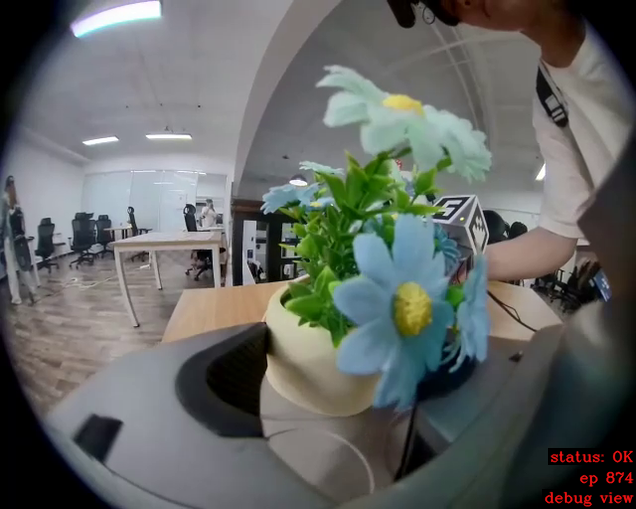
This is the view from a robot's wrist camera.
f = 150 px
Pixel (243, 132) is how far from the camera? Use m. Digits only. 1.5
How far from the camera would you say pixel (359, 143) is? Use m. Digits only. 3.4
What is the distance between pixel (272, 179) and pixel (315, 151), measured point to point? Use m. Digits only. 2.4
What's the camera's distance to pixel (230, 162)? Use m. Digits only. 3.5
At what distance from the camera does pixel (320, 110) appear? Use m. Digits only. 2.4
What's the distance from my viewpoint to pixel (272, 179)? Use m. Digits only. 5.5
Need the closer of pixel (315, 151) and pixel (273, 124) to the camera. pixel (273, 124)
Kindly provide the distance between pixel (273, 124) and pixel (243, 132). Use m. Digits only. 1.9
